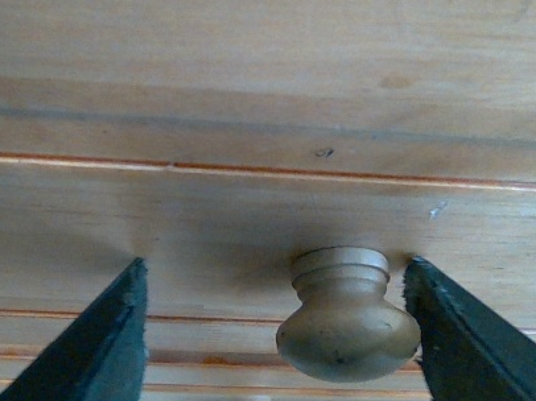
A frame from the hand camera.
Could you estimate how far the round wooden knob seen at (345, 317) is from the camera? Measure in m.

0.088 m

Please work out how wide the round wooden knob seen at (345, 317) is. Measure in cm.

2.1 cm

